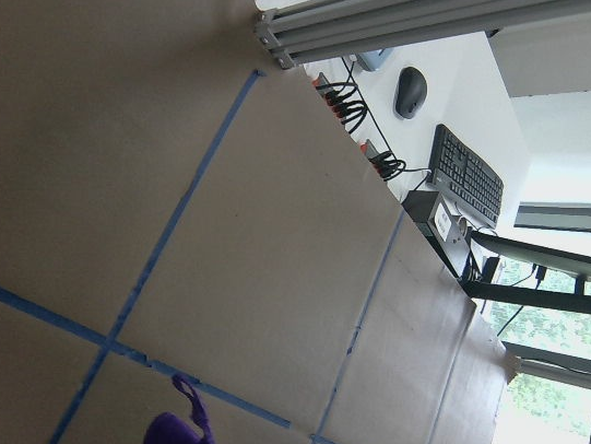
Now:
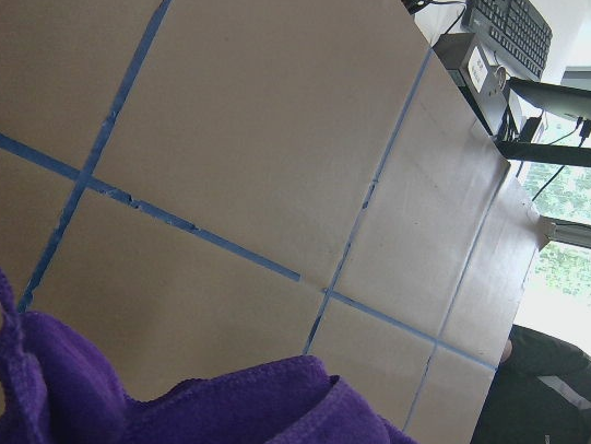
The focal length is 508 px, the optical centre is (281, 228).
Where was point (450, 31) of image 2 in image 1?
[417, 189]
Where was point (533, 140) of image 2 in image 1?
[494, 280]
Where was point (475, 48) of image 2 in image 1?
[440, 204]
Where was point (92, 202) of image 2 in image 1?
[112, 364]
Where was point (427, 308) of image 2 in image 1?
out of view
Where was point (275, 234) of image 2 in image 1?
[269, 384]
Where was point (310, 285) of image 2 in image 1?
[299, 432]
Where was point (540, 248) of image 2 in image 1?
[508, 381]
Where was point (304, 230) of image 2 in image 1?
[295, 378]
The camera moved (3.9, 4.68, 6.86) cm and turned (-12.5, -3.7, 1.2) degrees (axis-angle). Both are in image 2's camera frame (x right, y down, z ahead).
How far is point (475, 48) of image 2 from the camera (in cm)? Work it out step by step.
Match in image 1: (440, 204)
Lens distortion: small
Corrected for the turn = (440, 204) rotated by (12.5, 3.7, -1.2) degrees = (482, 84)
Shift in y = 84 - 48 = 36 px
Pixels from centre = 84 - 228 = -144 px
Depth = (focal length × move down - pixels from centre × move ahead) / shift = (508 × 4.68 - (-144) × 6.86) / 36 = (2377.44 - (-987.84)) / 36 = 3365.28 / 36 = 93.5 cm
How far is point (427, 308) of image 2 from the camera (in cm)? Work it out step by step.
Match in image 1: out of view, so can't triangulate
Depth ≈ 95.8 cm
